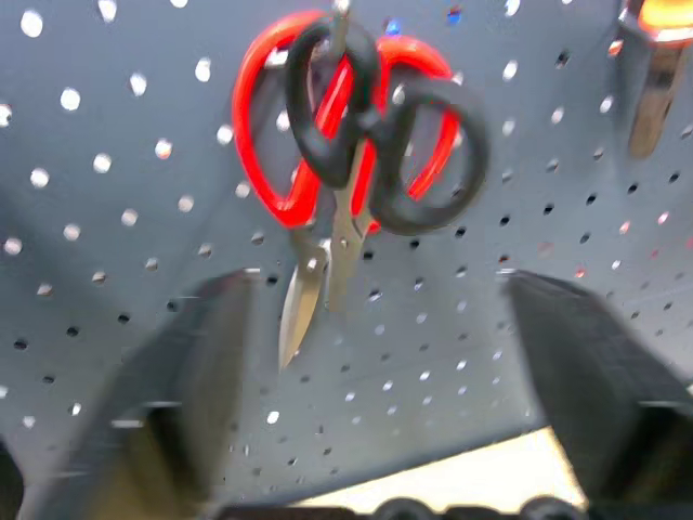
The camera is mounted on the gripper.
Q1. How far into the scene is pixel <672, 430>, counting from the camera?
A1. 0.061 metres

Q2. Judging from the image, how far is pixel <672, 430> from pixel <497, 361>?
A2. 0.223 metres

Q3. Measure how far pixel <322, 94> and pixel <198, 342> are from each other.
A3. 0.121 metres

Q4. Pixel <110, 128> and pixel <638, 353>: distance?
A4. 0.181 metres

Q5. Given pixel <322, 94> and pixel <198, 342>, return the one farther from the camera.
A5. pixel <322, 94>

